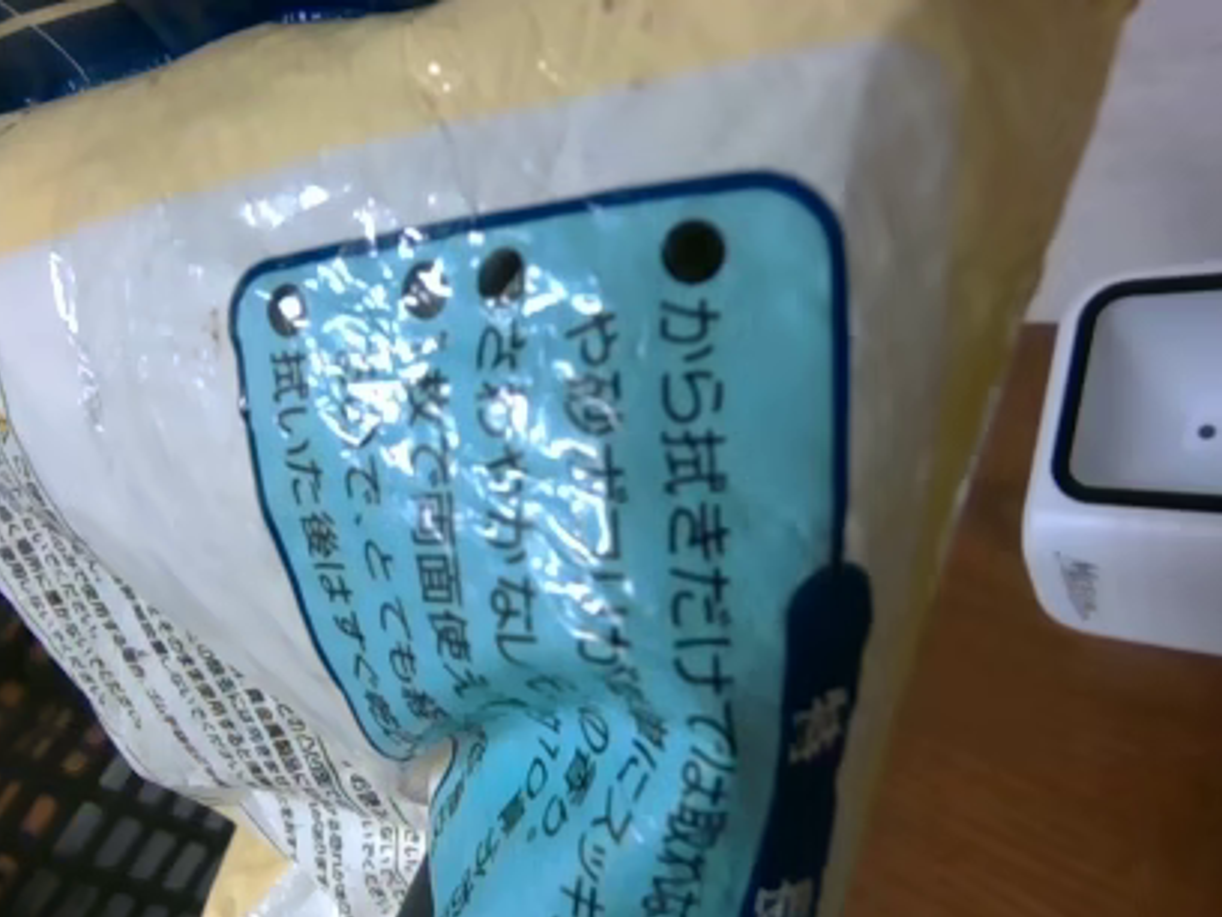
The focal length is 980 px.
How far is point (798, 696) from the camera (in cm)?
6.3
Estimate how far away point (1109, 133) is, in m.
0.376
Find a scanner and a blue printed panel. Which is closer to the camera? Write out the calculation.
Scanner: at (1187, 451), depth ≈ 32.5 cm
Blue printed panel: at (588, 510), depth ≈ 6.4 cm
Comparison: 6.4 < 32.5
Closer: blue printed panel
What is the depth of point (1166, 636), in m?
0.356
